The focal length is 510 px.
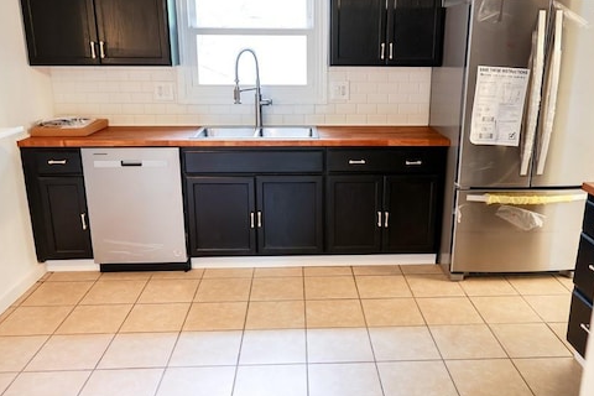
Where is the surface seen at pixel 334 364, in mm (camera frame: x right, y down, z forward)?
(179, 779, 2385)

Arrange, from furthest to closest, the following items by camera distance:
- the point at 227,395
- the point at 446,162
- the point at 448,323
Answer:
the point at 446,162 > the point at 448,323 > the point at 227,395

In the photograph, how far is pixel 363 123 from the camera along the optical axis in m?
3.71

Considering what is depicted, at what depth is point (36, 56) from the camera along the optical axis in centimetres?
330

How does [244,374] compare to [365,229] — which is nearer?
[244,374]

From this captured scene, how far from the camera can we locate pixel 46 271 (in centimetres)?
348

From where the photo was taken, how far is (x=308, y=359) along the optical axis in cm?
243

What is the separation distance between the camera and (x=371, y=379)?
7.42ft

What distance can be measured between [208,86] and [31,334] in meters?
1.90

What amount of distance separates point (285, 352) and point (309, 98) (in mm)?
1890

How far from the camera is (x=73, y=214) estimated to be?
3.31m

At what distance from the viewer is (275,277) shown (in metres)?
3.34

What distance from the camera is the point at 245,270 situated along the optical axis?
3.47 meters

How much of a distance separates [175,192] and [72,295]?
854mm

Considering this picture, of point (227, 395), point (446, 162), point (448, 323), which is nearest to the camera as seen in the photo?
point (227, 395)

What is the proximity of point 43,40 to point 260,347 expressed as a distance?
7.59 feet

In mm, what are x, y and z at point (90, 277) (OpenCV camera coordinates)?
(-1319, 514, 3391)

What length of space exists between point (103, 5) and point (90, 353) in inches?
80.9

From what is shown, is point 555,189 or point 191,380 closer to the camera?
point 191,380

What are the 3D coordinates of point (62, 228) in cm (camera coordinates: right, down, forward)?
(-148, 19, 334)

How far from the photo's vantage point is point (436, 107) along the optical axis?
3457 mm

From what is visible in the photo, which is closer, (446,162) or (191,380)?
(191,380)

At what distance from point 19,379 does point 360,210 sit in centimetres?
204
